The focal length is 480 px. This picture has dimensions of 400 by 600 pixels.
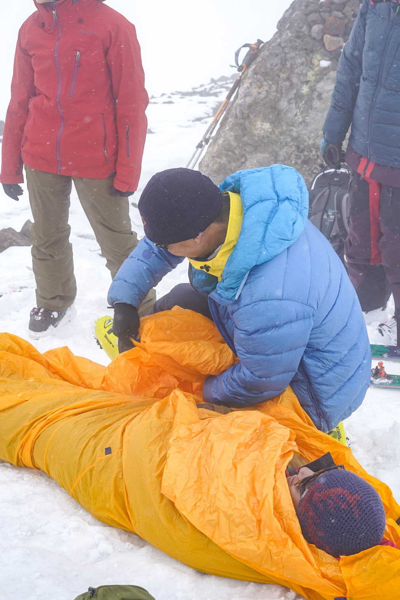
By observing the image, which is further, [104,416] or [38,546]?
[104,416]

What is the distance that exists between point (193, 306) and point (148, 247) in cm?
35

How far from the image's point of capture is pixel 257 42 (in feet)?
17.6

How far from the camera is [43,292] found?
321 cm

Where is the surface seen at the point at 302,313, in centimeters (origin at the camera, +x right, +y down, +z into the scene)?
(36, 5, 167)

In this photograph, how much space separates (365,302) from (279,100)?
8.54 ft

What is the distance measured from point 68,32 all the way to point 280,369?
2.20 meters

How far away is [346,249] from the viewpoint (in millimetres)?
3570

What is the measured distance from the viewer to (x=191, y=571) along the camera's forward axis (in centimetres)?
154

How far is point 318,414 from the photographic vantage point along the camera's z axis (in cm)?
195

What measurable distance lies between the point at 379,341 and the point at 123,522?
235cm

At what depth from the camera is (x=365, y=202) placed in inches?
127

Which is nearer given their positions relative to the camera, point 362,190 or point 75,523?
point 75,523

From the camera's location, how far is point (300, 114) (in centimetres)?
494

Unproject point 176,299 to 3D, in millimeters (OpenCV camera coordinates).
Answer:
(-114, -5, 2290)

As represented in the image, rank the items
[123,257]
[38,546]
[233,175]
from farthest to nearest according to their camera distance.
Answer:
1. [123,257]
2. [233,175]
3. [38,546]

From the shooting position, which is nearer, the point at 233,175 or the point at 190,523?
the point at 190,523

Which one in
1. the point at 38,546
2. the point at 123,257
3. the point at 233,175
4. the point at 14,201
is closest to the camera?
the point at 38,546

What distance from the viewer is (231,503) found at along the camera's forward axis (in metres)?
1.43

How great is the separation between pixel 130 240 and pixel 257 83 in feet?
9.65

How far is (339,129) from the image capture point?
325cm

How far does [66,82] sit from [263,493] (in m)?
2.41

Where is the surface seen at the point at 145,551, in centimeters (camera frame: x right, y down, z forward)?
(-17, 81, 159)
